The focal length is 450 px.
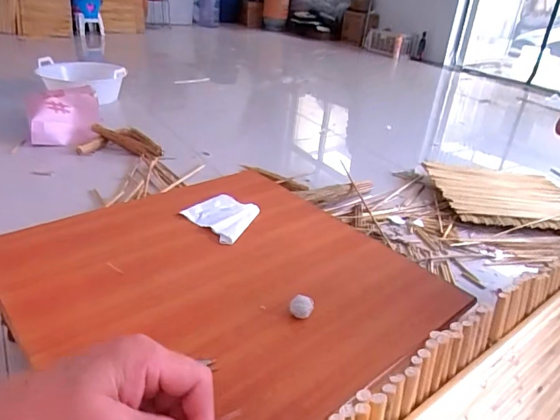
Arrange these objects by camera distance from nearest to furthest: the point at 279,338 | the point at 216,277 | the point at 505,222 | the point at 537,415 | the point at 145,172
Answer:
the point at 537,415 < the point at 279,338 < the point at 216,277 < the point at 505,222 < the point at 145,172

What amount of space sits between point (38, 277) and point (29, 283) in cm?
2.5

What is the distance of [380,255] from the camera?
0.947 meters

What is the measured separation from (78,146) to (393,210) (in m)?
1.273

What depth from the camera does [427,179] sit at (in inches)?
71.51

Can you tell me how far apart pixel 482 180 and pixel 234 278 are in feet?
4.452

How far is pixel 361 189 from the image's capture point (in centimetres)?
170.3

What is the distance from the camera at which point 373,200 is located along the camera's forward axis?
166.3cm

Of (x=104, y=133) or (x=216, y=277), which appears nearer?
(x=216, y=277)

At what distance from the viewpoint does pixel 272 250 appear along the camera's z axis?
92.2 cm

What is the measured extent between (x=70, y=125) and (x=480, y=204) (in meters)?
1.684

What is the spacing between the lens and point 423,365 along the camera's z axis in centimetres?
24.7

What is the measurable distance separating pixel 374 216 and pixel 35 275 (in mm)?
1080

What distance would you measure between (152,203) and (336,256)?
44.1 centimetres

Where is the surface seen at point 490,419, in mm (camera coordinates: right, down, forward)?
(155, 154, 331)

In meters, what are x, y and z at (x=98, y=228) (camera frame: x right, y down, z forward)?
(-0.384, 0.040, 0.952)

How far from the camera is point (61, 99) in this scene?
6.447 feet

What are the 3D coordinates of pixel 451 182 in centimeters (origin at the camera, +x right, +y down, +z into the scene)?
(68.1, -10.9, 178.6)

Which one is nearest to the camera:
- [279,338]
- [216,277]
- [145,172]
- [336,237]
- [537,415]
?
[537,415]

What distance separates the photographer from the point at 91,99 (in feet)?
6.664

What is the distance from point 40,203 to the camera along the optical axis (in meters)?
1.781

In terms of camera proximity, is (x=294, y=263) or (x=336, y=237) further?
(x=336, y=237)

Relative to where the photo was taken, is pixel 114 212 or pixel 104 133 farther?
pixel 104 133
